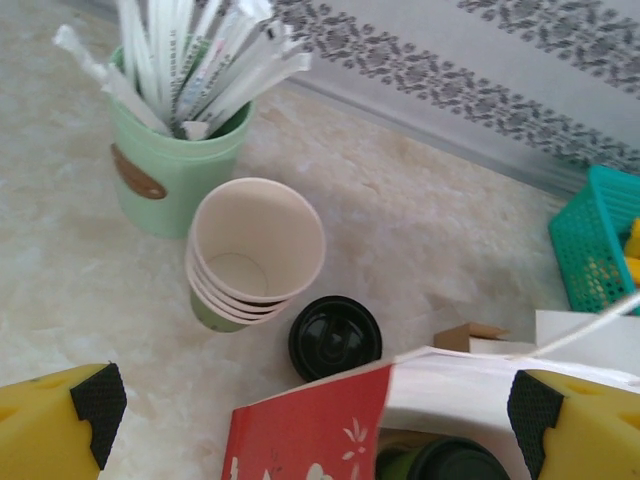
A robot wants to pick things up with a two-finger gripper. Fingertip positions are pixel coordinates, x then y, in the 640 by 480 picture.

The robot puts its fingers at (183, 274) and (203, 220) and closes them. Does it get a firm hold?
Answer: No

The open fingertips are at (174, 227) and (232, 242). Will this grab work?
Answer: Yes

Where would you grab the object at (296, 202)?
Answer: [[176, 275], [306, 303]]

